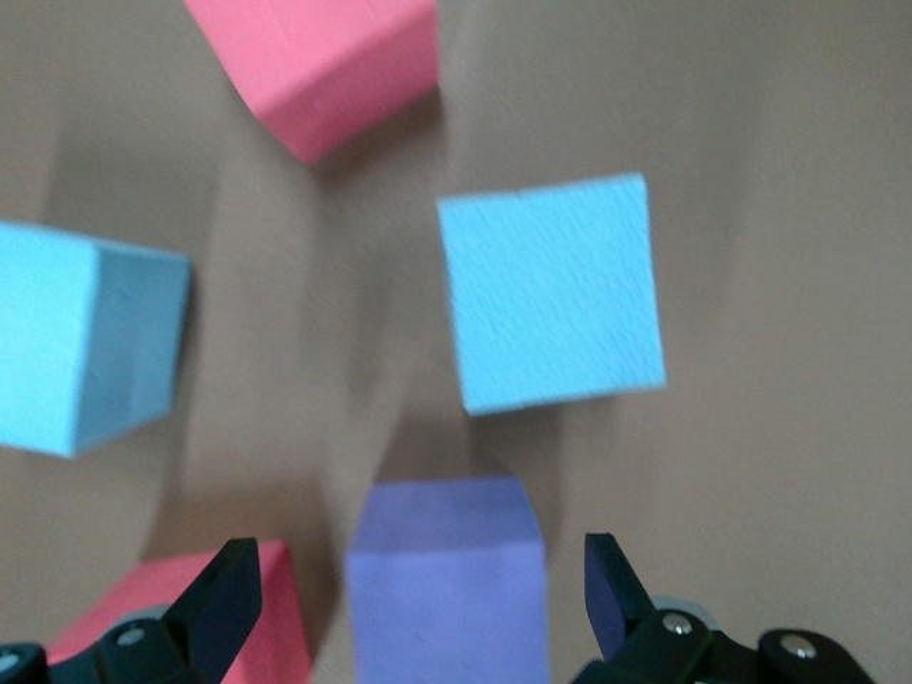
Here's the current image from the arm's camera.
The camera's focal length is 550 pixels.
If the light blue block @ [552, 288] were knocked directly away from the red block @ [321, 70], would it slide toward the left or right edge of the picture? Right
If one person said the light blue block @ [552, 288] is left of the red block @ [321, 70] and another said the red block @ [321, 70] is left of the light blue block @ [552, 288], which claim would be right, the second claim or the first claim? The second claim
